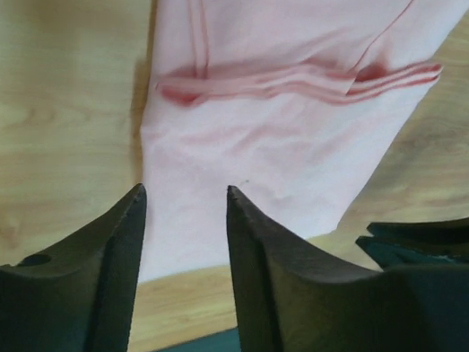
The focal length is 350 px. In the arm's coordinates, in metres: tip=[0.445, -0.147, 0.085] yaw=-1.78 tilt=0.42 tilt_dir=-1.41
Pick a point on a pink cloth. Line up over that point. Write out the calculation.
Pink cloth: at (299, 34)
Where the gripper would land: (142, 111)
Error right in the image ~ 0.092 m
Error up in the image ~ 0.033 m
Image right, in the arm's axes = (cos(yaw), sin(yaw)) = (cos(-1.78), sin(-1.78)) = (-0.208, -0.978)
Image up, in the arm's axes = (-sin(yaw), cos(yaw)) = (0.978, -0.208)
Move = error right * image right + error up * image up = 0.092 * (-0.208, -0.978) + 0.033 * (0.978, -0.208) = (0.013, -0.097) m
Goal = tip + move = (0.445, -0.147) + (0.013, -0.097) = (0.458, -0.244) m
Distance to move = sqrt(0.013**2 + (-0.097)**2) = 0.098 m
Lined up to begin with (within 0.02 m)? 0.098 >= 0.02, so no
